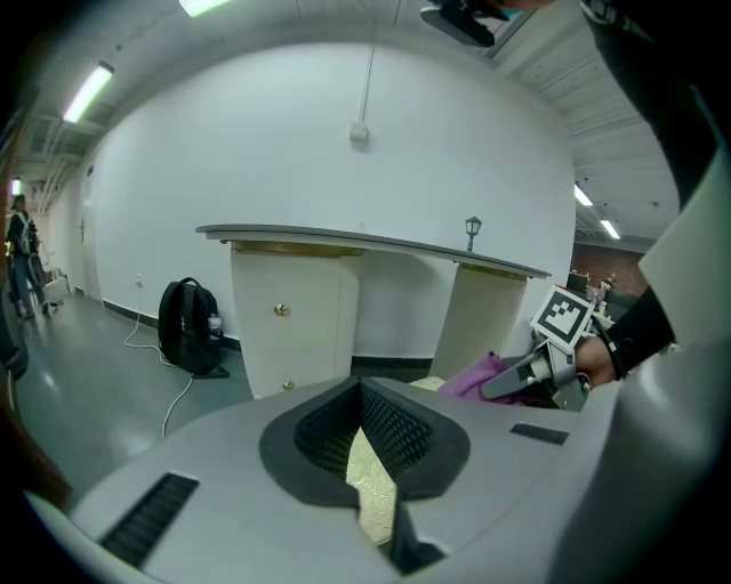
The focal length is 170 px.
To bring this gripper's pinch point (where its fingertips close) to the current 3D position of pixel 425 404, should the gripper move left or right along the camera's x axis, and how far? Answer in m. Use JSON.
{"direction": "right", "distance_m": 0.023}

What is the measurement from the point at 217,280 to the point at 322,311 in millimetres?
896

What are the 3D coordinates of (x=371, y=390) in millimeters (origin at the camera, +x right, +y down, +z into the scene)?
(6, 56, 90)

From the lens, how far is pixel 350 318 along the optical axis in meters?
0.51

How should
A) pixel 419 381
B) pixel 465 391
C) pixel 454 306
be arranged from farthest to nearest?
pixel 454 306
pixel 419 381
pixel 465 391

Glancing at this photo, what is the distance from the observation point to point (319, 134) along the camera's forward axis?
2.246 ft

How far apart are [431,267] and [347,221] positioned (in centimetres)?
50.8

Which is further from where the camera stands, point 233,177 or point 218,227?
point 233,177

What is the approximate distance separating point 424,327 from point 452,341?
0.36 m

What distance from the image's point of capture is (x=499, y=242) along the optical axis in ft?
2.87

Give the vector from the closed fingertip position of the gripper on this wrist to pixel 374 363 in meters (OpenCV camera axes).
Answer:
(0.071, 0.396, 0.924)

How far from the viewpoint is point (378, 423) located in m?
0.08

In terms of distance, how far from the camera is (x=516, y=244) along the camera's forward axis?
34.75 inches

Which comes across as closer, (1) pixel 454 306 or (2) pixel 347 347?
(2) pixel 347 347

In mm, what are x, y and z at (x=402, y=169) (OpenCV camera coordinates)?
(210, -630, 758)

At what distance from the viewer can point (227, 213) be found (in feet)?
2.50

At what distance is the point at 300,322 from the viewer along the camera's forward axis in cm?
37.5

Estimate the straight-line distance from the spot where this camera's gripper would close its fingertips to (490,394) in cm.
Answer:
20.9

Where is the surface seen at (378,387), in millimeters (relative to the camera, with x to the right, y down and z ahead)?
(10, 56, 93)

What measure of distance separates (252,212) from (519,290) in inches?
48.27

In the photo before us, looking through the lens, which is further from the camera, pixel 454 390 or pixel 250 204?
pixel 250 204

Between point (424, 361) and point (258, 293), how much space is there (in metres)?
1.05

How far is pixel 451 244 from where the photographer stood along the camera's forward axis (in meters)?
0.87

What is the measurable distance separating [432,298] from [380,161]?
792mm

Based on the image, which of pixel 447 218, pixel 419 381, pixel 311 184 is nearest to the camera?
pixel 419 381

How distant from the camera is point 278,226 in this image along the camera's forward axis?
0.791 feet

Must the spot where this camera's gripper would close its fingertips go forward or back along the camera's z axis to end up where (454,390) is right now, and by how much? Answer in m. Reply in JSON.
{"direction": "forward", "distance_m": 0.121}
